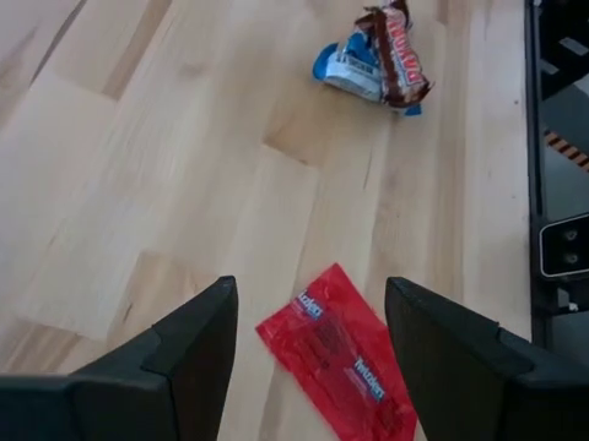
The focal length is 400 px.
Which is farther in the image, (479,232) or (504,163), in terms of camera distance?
(504,163)

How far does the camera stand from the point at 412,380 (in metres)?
0.090

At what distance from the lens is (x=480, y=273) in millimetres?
292

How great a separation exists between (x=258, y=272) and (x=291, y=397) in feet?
0.229

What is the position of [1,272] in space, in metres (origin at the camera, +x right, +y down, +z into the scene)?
(-0.136, 0.024, 0.177)

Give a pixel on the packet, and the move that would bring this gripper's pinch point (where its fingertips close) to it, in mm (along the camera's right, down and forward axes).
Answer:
(338, 366), offset (19, 61, 110)

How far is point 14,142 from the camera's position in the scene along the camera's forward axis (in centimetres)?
19.7

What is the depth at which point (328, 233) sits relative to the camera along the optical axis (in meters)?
0.253

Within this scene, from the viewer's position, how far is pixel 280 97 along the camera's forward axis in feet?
0.898

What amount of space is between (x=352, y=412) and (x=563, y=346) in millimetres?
187

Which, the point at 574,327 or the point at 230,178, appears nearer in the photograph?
the point at 230,178

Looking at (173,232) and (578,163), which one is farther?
(578,163)

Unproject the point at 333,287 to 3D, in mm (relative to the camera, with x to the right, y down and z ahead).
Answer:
(22, 39, 235)

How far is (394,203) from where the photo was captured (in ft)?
0.926

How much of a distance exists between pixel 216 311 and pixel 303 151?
0.650ft

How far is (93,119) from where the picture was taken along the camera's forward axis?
0.217 metres

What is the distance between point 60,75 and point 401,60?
0.219 meters

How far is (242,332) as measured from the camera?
0.697 feet
